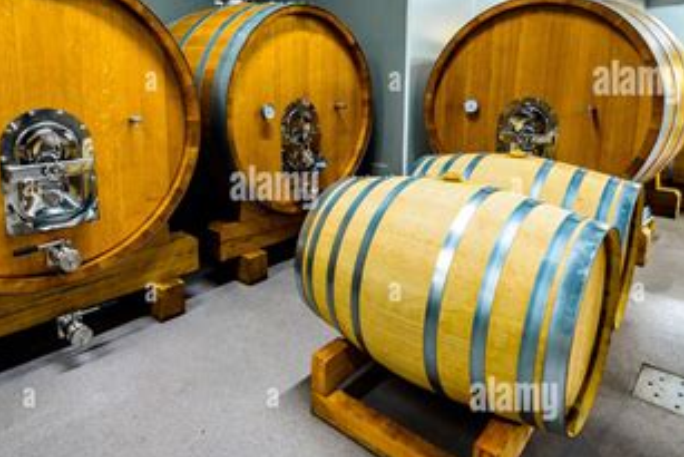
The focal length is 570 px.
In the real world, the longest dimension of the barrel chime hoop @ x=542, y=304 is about 0.60 m.
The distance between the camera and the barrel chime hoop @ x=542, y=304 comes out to 1.64 m.
